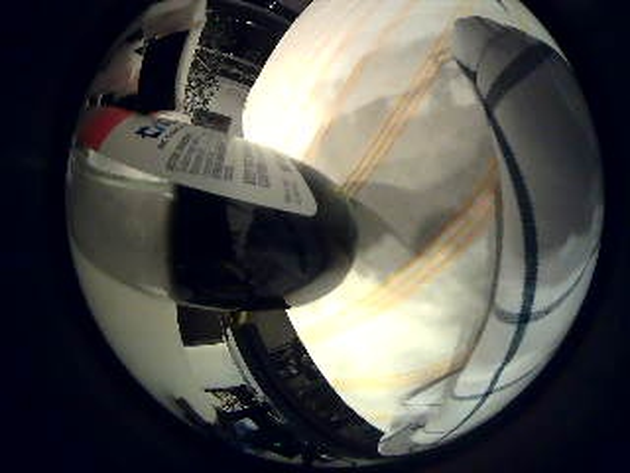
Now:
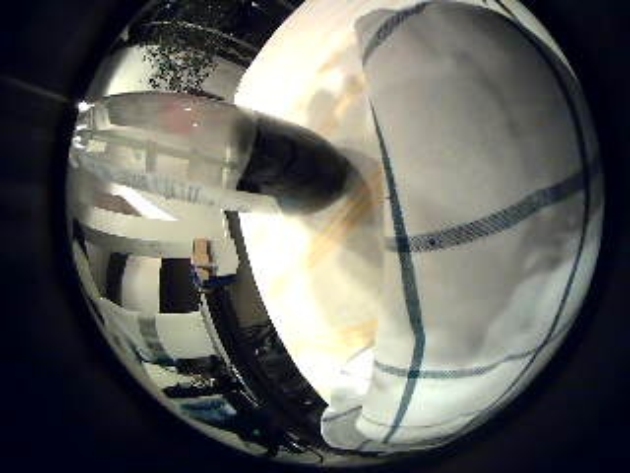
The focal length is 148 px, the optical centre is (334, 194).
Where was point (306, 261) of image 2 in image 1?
[361, 311]
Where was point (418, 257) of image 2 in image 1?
moved
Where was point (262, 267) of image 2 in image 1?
[299, 308]
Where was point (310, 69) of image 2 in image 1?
[332, 80]
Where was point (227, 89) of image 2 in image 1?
[233, 108]
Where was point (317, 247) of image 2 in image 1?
[378, 298]
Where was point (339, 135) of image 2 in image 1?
[397, 163]
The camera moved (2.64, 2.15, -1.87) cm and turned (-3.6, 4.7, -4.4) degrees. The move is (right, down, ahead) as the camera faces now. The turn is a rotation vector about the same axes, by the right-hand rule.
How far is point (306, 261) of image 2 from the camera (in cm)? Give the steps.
Match in image 1: (361, 311)
Lens distortion: too large to triangulate
Estimated depth ≈ 10.3 cm
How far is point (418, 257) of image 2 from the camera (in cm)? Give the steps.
Match in image 1: it moved, so can't triangulate
Estimated depth ≈ 3.0 cm
